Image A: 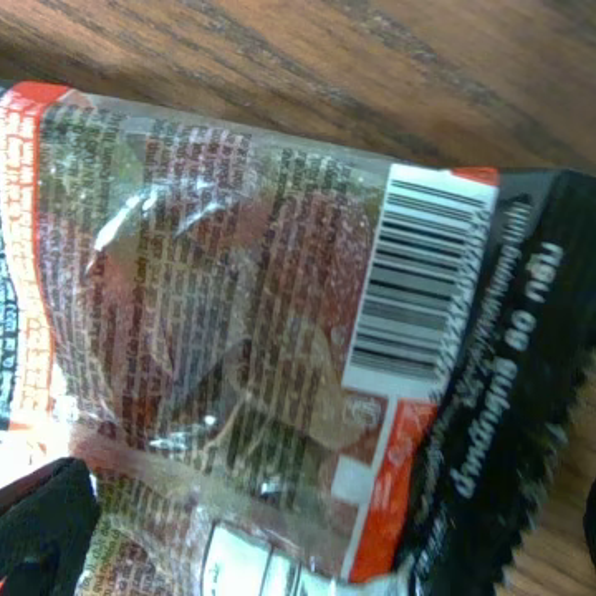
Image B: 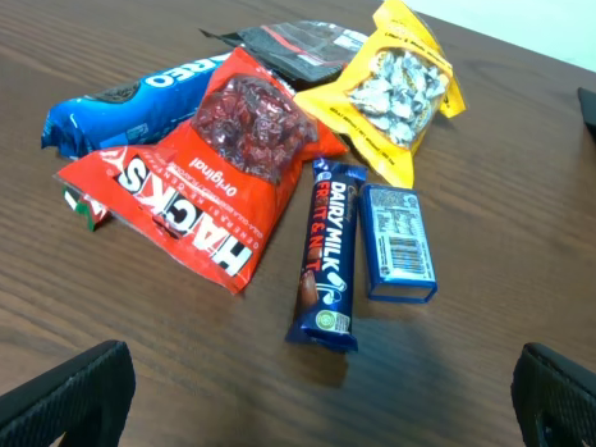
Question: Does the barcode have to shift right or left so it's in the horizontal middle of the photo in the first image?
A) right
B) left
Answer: B

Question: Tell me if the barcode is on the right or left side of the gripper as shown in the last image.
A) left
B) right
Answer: B

